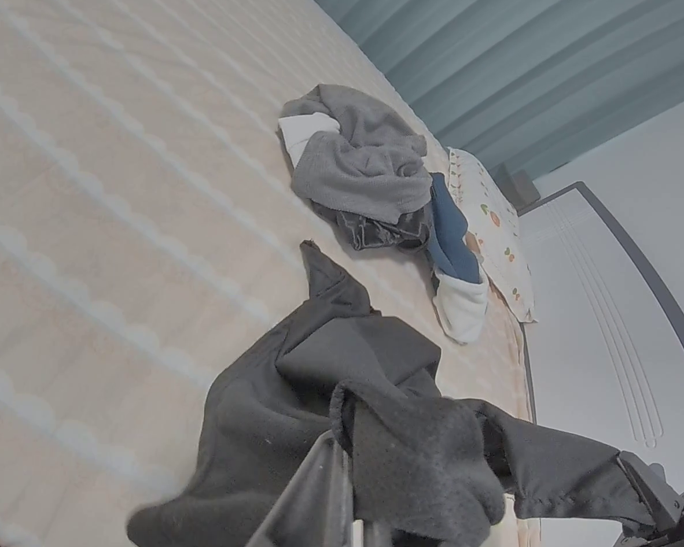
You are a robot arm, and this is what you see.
Relative to the camera, the spot at pixel (611, 295) sits at a depth of 643 mm.
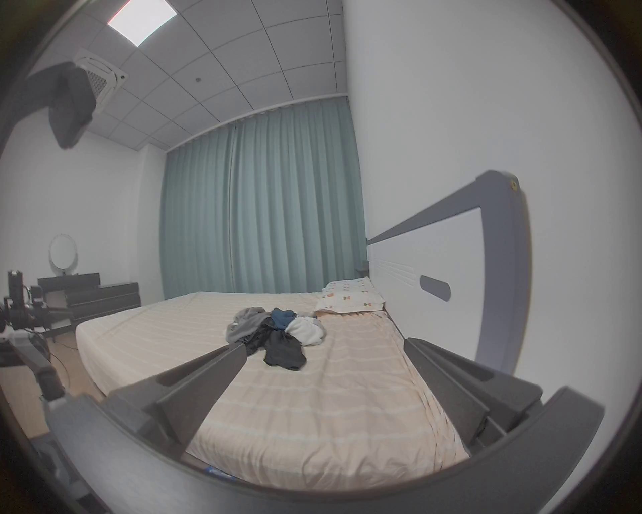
Relative to the camera, the spot at pixel (362, 377) sits at a depth of 439 mm.
